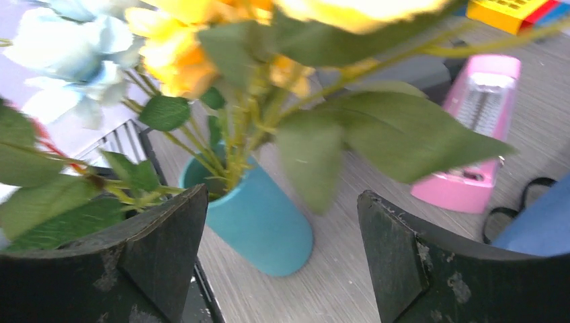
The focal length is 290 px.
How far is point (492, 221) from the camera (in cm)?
37.0
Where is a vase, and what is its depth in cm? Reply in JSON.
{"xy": [254, 217], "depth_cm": 27.7}
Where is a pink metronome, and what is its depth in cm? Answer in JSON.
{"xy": [456, 190], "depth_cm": 35.7}
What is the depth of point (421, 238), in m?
0.084
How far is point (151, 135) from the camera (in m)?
0.655
